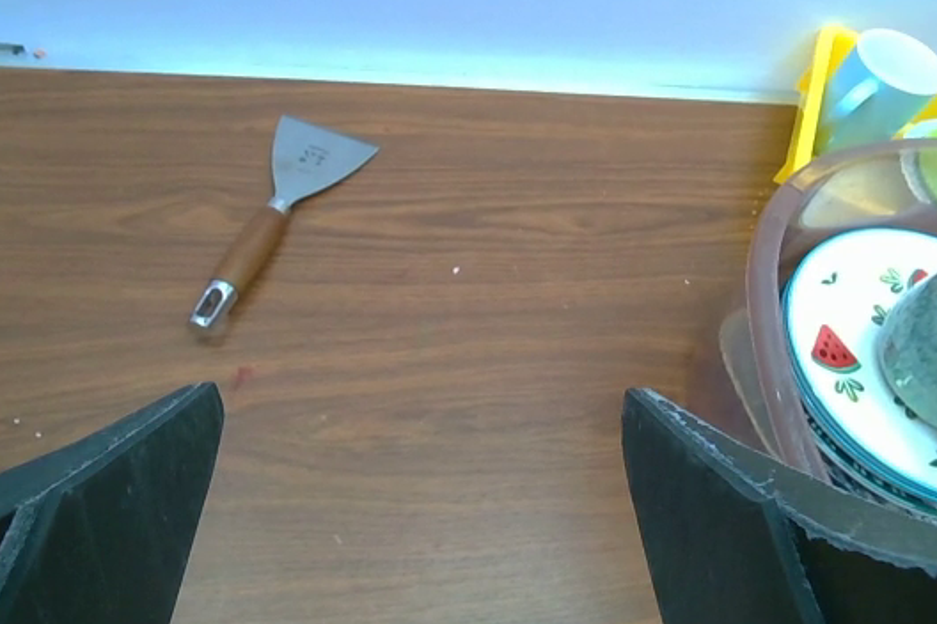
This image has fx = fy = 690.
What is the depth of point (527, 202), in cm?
58.2
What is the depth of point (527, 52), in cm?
66.1
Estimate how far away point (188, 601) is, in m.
0.38
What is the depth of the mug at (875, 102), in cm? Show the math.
Physical size ≈ 7.8 cm
Opposite edges: (839, 66), (901, 128)
Size in pixels = sqrt((901 - 839)^2 + (128 - 66)^2) = 88 px
Distance from the camera = focal length * physical size / size in pixels = 690 * 7.8 / 88 = 61.2 cm
